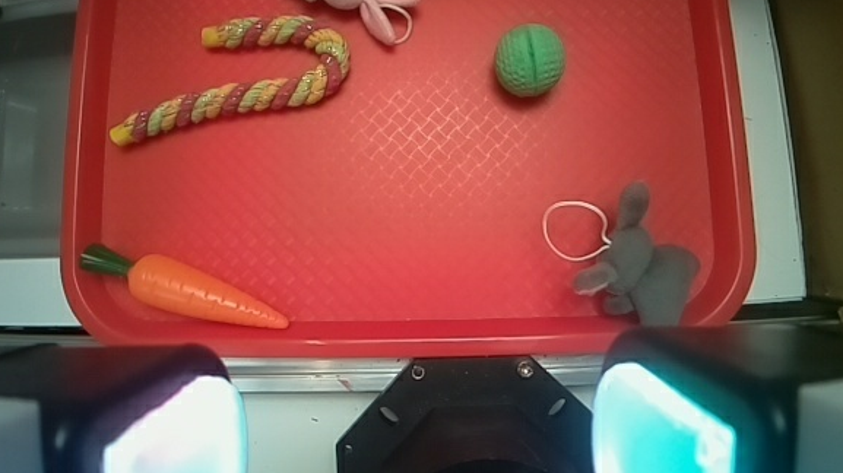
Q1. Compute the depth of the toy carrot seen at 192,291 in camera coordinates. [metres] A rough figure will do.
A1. It's roughly 0.28 metres from the lens.

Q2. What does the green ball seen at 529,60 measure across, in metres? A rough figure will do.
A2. Something like 0.04 metres.

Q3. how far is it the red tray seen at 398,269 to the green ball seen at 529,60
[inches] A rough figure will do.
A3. About 6 inches apart.

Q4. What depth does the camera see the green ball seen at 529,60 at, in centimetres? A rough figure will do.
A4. It's 27 centimetres away.

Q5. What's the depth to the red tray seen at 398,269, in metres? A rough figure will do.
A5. I'd say 0.29 metres.

